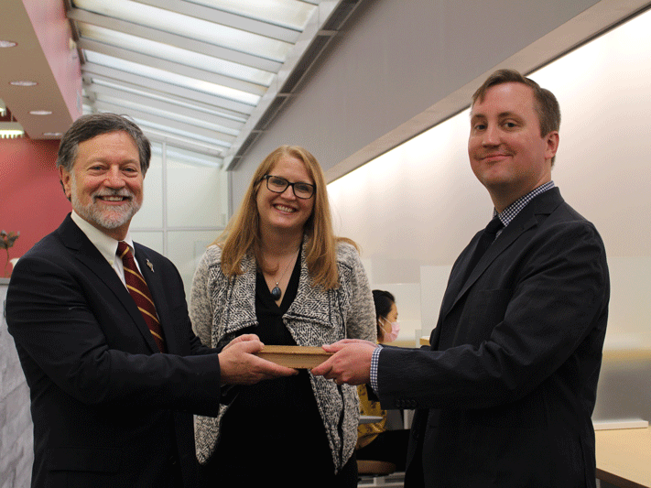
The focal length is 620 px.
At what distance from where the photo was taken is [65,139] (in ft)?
5.34

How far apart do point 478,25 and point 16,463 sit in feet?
12.1

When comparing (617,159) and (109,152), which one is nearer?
(109,152)

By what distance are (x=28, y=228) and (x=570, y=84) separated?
8229mm

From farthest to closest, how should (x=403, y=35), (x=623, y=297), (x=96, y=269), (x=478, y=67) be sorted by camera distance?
(x=403, y=35), (x=478, y=67), (x=623, y=297), (x=96, y=269)

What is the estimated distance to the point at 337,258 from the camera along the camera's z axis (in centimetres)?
213

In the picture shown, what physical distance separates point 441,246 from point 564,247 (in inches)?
162

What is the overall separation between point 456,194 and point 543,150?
3.61 metres

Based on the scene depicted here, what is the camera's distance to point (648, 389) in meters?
2.71

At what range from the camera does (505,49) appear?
3238 millimetres

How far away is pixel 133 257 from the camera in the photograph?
5.54 ft

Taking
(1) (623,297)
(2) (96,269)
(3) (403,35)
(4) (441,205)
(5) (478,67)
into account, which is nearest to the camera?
(2) (96,269)

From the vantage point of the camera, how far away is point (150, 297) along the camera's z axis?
5.47 feet

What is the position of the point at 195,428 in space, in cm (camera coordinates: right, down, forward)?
(-43, 61, 204)

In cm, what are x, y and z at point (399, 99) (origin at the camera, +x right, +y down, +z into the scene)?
(56, -110, 473)

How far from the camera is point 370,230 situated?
24.5 ft

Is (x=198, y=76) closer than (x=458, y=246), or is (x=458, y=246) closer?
(x=458, y=246)

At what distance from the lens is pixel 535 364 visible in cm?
131

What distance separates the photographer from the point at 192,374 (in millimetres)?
1487

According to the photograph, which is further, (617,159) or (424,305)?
(424,305)

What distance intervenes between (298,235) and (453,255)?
128 inches

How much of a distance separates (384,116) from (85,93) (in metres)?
7.79

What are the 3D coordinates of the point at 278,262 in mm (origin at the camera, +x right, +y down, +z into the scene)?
(-162, 64, 2155)
